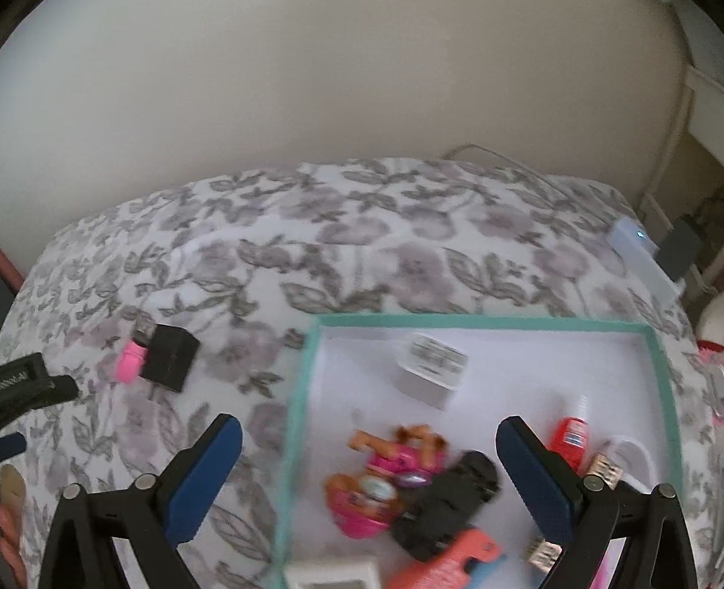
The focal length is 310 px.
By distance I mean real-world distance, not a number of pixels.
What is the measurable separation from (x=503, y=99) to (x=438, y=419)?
408 millimetres

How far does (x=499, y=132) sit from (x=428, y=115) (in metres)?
0.105

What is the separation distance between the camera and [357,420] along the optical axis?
0.196m

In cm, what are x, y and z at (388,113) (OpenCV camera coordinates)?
(3.5, -25.3, 37.4)

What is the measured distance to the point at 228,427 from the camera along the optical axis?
0.092 metres

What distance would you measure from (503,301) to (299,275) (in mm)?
184

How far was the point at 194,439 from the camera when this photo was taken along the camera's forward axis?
19.6cm

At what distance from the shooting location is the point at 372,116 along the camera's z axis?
37.9 centimetres

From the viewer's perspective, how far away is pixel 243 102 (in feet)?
1.199

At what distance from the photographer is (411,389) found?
0.191m

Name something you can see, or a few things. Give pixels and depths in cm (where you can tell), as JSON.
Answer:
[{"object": "teal-rimmed white box", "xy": [486, 322], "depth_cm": 20.4}, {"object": "white carton", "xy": [431, 369], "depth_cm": 17.0}, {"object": "red bottle", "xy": [571, 434], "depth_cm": 15.1}, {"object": "white power strip", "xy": [641, 254]}, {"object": "pink doll", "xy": [386, 479], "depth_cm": 14.7}]

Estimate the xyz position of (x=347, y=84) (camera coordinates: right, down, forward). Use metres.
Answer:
(-0.021, -0.286, 0.346)

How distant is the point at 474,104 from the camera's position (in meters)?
0.345

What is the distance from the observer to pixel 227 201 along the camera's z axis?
38.0 centimetres

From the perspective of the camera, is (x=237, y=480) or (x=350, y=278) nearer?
(x=237, y=480)

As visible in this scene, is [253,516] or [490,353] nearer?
[253,516]

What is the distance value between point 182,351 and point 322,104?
0.358m

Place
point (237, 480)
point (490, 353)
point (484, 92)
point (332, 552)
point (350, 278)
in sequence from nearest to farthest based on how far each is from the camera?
1. point (332, 552)
2. point (237, 480)
3. point (490, 353)
4. point (350, 278)
5. point (484, 92)
